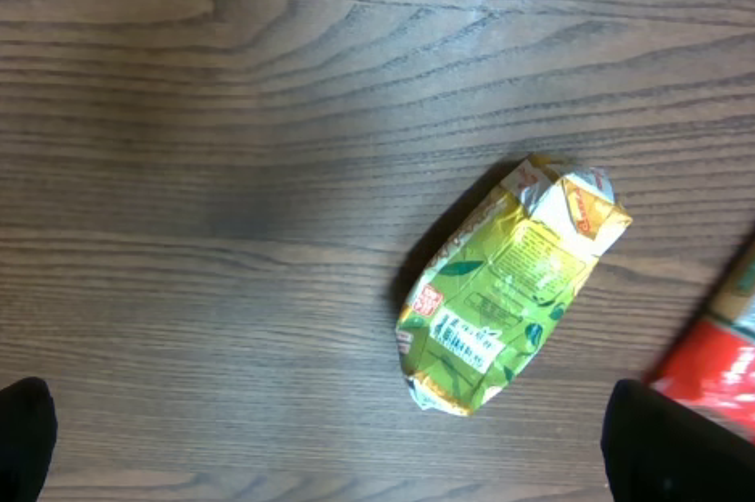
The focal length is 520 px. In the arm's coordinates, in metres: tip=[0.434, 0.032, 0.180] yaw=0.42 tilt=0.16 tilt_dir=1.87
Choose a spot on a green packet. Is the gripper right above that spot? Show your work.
Green packet: at (503, 279)
Where the gripper would land: (313, 181)
Offset right in the picture: about 0.088 m
Offset up in the picture: about -0.036 m
Picture right, in the arm's axes = (cos(yaw), sin(yaw)) = (cos(0.42), sin(0.42)) = (0.913, 0.408)
Picture up, in the arm's axes = (-sin(yaw), cos(yaw)) = (-0.408, 0.913)
Move = offset right * picture right + offset up * picture up = 0.088 * (0.913, 0.408) + (-0.036) * (-0.408, 0.913) = (0.095, 0.003) m
Goal = tip + move = (0.434, 0.032) + (0.095, 0.003) = (0.529, 0.035) m
Length of the move = sqrt(0.095^2 + 0.003^2) = 0.095 m
Lined up (within 0.02 m)? 0.095 >= 0.02, so no
